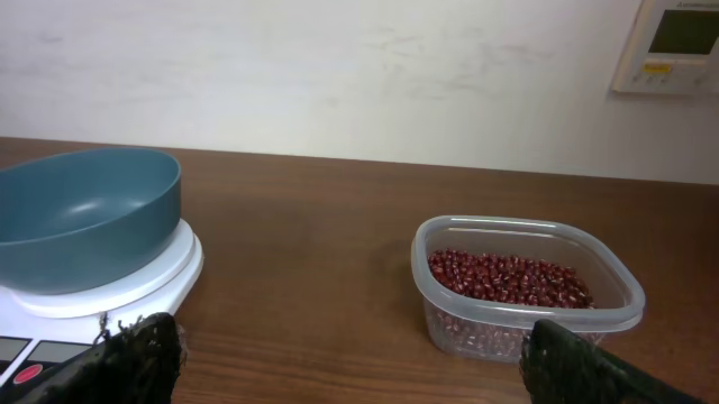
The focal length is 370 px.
| the bowl located at [91, 201] distance along gripper axis | 26.2 cm |
| the scale located at [48, 323] forward separation from the gripper tips along the gripper's pointing direction | 13.8 cm |
| the scale located at [48, 323] lateral offset from jaws | 23.5 cm to the left |
| the bowl located at [91, 201] lateral side relative to the gripper | left |
